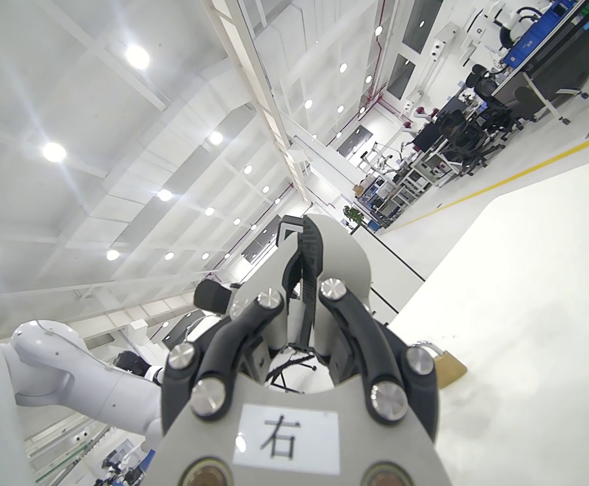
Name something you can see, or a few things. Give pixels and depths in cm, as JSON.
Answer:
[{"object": "brass padlock", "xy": [450, 366], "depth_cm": 30.9}]

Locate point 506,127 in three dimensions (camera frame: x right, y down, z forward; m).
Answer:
(3.298, -1.783, 3.582)

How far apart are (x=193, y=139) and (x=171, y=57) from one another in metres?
1.09

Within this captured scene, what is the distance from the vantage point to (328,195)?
6.49 m

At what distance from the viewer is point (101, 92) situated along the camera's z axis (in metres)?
2.56

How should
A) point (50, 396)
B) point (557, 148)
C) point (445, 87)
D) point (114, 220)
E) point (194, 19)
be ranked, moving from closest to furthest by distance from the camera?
point (50, 396)
point (557, 148)
point (194, 19)
point (114, 220)
point (445, 87)

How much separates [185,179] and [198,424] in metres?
5.05

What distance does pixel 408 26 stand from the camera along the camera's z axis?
17.355 ft

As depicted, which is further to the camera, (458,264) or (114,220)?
(114,220)

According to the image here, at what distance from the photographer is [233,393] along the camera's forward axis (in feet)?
0.22

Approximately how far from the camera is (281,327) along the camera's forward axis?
0.319 feet

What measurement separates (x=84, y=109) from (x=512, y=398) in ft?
12.81

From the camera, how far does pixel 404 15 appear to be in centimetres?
505.0

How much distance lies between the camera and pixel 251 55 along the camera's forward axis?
294.8 centimetres

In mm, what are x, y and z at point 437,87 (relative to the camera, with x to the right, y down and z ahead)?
(3453, -3692, 5564)

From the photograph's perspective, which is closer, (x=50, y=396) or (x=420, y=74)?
(x=50, y=396)

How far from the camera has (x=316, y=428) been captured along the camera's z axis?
0.06 meters

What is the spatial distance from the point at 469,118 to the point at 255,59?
3.45 metres
